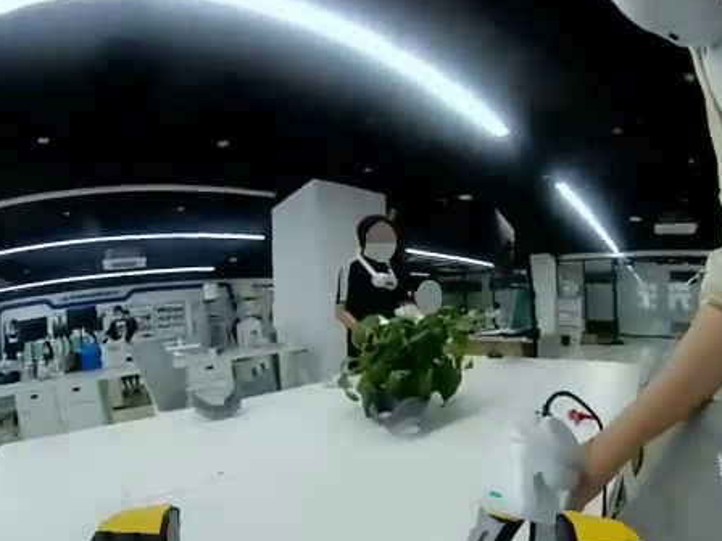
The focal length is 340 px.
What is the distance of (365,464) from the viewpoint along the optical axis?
55.1cm

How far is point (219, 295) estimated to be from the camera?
15.221ft

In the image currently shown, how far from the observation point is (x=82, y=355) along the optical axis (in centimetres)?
240.4

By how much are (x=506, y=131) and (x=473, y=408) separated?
275.9 cm

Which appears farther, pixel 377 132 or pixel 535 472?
pixel 377 132

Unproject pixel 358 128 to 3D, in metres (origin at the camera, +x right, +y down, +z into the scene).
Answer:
(-0.030, -1.316, 2.930)

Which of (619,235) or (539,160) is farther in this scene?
(619,235)

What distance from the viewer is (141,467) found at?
1.703 ft

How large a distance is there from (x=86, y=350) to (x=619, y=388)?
3.868m

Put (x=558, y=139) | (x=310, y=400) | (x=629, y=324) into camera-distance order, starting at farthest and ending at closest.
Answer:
(x=629, y=324)
(x=558, y=139)
(x=310, y=400)

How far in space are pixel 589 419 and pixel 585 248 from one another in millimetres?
4793

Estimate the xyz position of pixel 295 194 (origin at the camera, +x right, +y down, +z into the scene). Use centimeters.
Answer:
(-70.2, -85.3, 362.4)

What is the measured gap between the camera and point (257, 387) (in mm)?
3320

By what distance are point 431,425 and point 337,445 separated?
0.765 ft

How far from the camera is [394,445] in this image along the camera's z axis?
25.05 inches

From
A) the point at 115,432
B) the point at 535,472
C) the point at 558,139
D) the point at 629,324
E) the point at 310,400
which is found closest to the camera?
the point at 535,472

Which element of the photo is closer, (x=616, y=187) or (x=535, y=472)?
(x=535, y=472)

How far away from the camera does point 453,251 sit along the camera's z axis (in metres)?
4.456

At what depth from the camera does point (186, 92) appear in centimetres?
217.6

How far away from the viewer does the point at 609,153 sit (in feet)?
9.066

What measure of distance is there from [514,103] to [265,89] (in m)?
1.977

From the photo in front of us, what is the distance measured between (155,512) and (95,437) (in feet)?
3.237

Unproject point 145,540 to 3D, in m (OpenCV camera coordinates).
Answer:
(-0.064, 0.071, 0.059)
